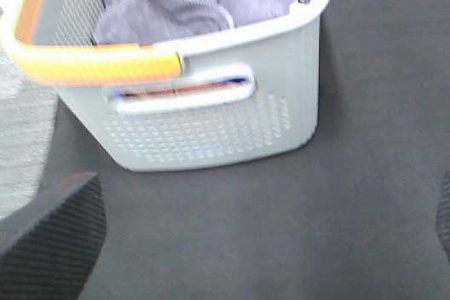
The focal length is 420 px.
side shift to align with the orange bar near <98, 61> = 12 centimetres left.
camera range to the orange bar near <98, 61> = 30 centimetres.
